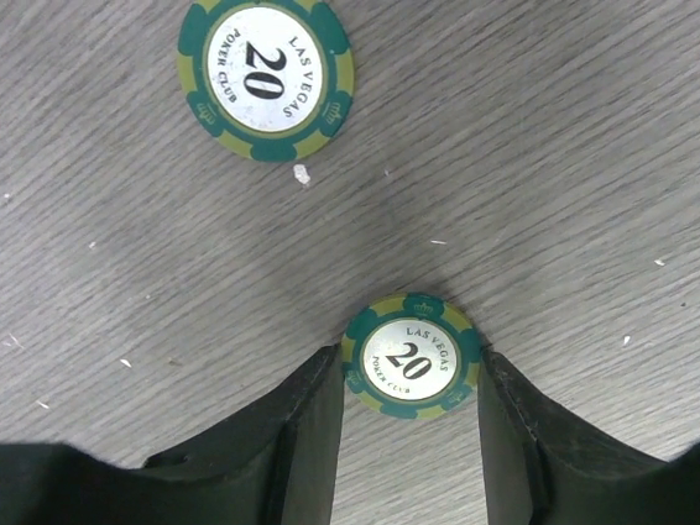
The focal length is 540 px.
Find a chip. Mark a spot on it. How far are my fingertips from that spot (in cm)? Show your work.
Where the fingertips would meet: at (405, 363), depth ≈ 14.9 cm
Chip: at (265, 64), depth ≈ 11.8 cm
Forward = object depth − fingertip depth = 11.8 − 14.9 = -3.1 cm
Right of the fingertips ≈ -3.1 cm
Down from the fingertips ≈ -7.0 cm
Total distance = √(forward² + right² + down²) = √((-3.1)² + (-3.1)² + (-7.0)²) = 8.3 cm
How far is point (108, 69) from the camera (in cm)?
12.3
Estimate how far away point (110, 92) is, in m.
0.125
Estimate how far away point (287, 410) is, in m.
0.098
